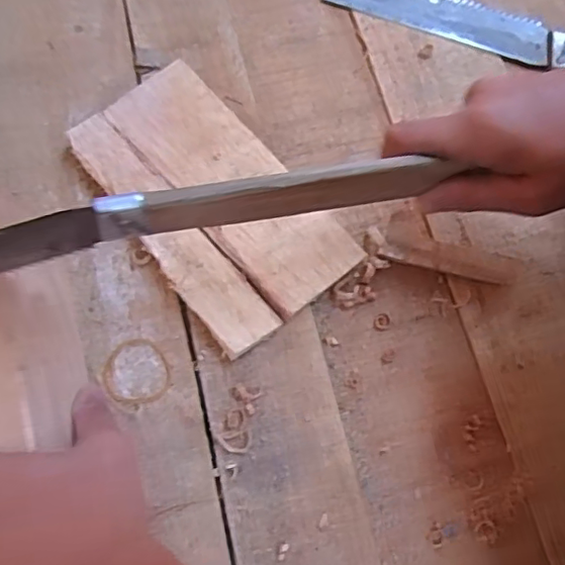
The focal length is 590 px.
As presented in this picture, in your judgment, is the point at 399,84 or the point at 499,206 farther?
the point at 399,84

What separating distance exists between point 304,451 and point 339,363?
54 millimetres

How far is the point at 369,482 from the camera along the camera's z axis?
0.314 metres

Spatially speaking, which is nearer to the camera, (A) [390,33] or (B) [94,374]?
(B) [94,374]

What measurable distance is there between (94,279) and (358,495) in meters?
0.190

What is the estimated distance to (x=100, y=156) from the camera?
1.170 feet

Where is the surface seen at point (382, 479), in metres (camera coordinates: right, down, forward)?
(0.054, 0.106, 0.315)

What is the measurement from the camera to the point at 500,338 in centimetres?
34.3

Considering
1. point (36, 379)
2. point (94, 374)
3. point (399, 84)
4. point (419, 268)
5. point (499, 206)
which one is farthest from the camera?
point (399, 84)

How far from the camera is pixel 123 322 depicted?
332 millimetres

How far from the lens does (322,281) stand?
1.103ft

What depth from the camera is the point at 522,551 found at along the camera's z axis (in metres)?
0.303

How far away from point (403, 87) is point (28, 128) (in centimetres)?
25.0

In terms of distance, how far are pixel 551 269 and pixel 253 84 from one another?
22.9cm

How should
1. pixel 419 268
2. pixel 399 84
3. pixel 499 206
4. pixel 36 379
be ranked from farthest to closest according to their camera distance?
pixel 399 84
pixel 419 268
pixel 499 206
pixel 36 379

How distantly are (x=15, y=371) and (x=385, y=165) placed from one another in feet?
0.616

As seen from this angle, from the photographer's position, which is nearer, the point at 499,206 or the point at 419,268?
the point at 499,206

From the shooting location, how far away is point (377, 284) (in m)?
0.355

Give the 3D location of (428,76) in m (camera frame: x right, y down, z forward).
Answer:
(0.101, -0.143, 0.412)

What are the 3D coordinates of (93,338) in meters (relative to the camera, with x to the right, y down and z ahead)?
(-0.106, 0.031, 0.329)

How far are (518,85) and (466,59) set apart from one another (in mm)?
160

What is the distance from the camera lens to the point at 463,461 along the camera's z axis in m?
0.317

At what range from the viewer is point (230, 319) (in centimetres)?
32.4
